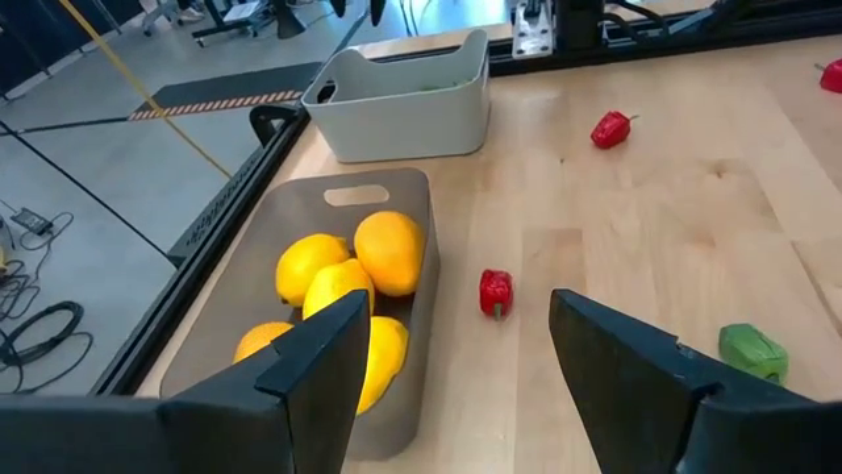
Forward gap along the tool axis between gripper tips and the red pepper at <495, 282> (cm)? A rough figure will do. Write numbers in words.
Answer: Eighteen centimetres
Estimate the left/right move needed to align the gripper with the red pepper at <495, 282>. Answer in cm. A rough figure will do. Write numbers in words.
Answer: Four centimetres to the right
